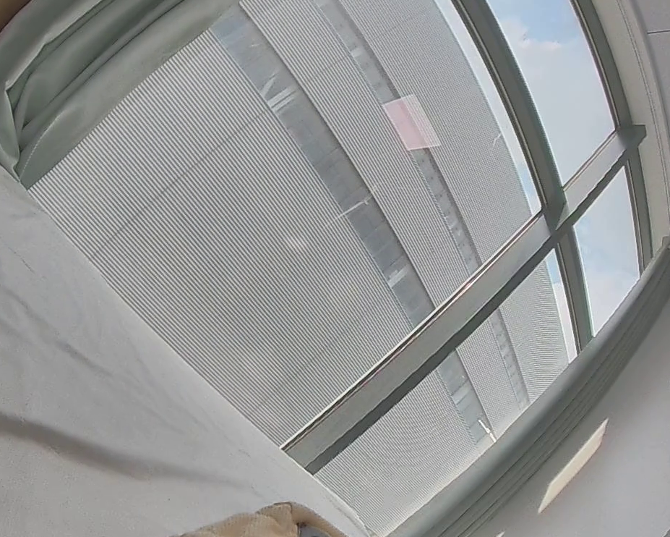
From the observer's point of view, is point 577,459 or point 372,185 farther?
point 577,459

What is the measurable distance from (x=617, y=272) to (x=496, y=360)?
1.187 m

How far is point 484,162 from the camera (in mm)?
1541

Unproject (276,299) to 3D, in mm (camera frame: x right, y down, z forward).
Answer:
(-194, 100, 1240)

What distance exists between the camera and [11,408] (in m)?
0.253

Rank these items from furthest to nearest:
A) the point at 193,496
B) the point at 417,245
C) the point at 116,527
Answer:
the point at 417,245
the point at 193,496
the point at 116,527

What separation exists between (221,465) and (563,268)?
1.912m

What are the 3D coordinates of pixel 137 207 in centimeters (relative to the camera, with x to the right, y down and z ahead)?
(-55.7, -19.1, 99.1)

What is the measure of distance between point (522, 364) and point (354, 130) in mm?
1343

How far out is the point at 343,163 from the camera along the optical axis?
126.2cm

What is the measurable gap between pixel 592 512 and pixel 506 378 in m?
0.890

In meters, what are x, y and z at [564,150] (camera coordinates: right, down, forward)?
(1.147, -0.611, 1.753)

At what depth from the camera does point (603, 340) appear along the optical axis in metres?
1.855

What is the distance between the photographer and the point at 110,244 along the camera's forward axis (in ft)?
3.170

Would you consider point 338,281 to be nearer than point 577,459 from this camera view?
Yes

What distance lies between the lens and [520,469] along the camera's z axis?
5.573ft

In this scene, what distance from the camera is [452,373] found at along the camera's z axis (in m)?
1.520

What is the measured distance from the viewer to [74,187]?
89.6cm

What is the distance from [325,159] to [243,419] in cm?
86.8

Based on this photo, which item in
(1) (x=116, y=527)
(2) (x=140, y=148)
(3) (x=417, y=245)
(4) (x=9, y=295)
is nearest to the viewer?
(1) (x=116, y=527)

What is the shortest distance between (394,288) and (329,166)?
51.6 cm

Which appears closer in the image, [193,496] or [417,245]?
[193,496]

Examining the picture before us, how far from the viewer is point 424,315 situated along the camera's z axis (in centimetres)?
154.1
